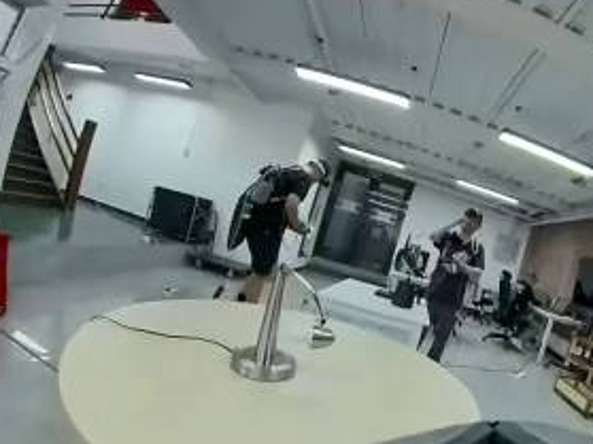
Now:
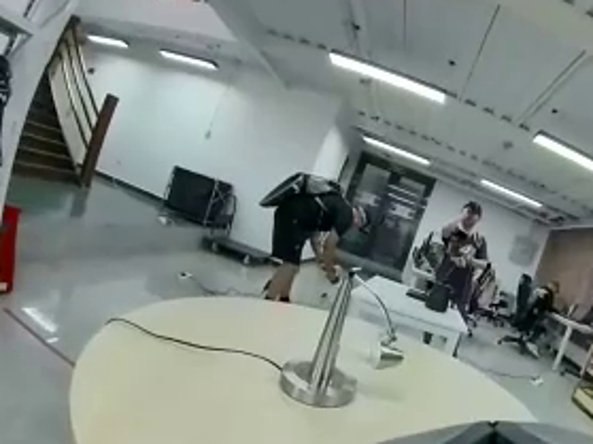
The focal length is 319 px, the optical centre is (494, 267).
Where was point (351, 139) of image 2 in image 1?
[328, 148]
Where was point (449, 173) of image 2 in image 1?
[426, 175]
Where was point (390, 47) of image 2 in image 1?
[354, 58]
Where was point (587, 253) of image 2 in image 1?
[566, 246]
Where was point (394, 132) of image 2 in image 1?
[368, 139]
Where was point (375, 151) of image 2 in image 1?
[352, 159]
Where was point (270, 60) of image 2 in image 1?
[242, 76]
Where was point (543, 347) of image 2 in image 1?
[527, 341]
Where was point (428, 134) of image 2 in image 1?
[402, 139]
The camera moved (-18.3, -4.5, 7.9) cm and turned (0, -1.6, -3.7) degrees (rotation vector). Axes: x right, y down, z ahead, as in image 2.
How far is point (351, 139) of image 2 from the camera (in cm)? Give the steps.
Match in image 1: (328, 148)
Lens distortion: too large to triangulate
Estimated depth ≈ 528.7 cm
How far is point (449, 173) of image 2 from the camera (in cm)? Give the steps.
Match in image 1: (426, 175)
Lens distortion: small
Without the rotation = (426, 175) rotated by (0, 1.6, 3.7) degrees = (441, 172)
Parallax in x = 441 − 449 = -8 px, too small to triangulate
Estimated depth ≈ 550.9 cm
